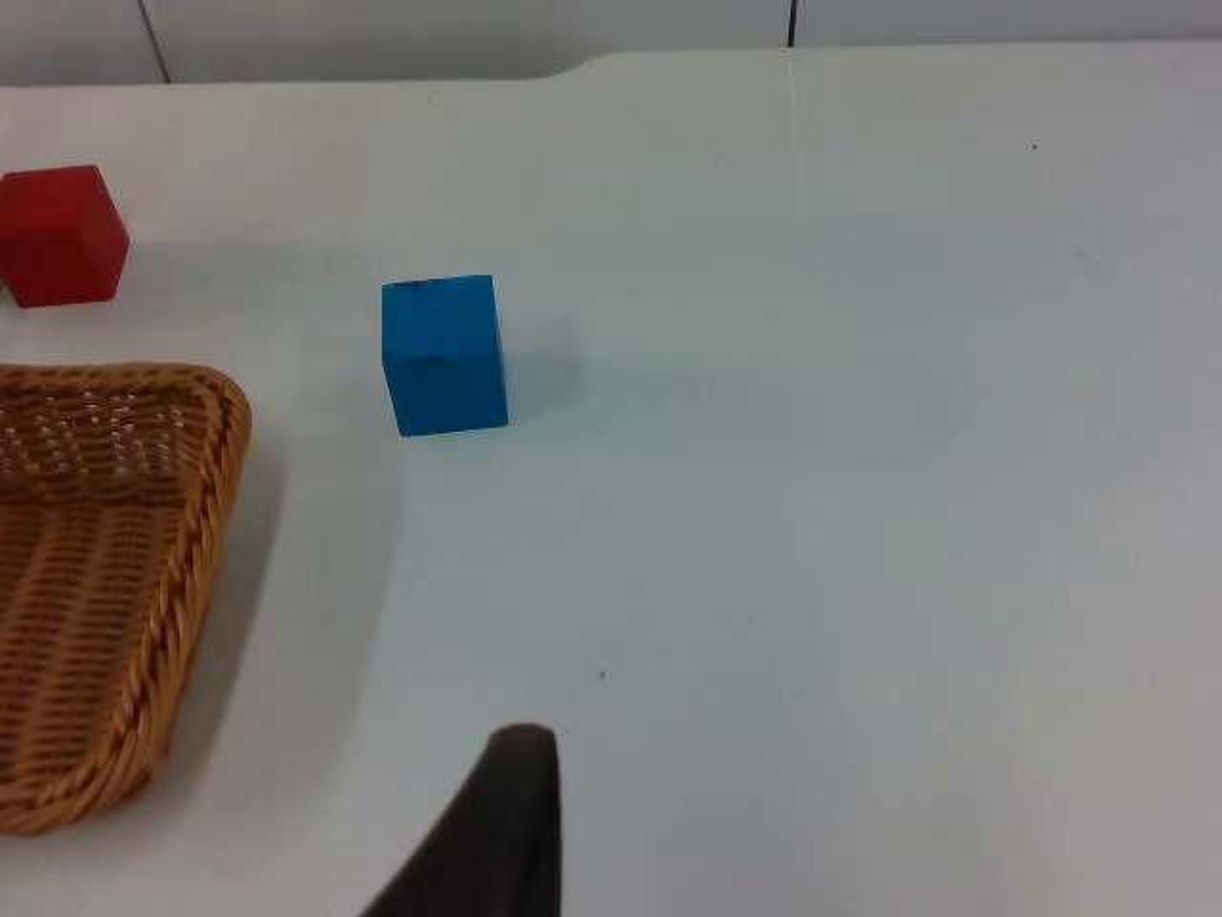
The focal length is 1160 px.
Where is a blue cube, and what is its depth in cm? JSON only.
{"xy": [445, 354], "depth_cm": 49.2}
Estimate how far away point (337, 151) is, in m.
0.677
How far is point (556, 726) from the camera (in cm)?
43.1
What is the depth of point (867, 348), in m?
0.555
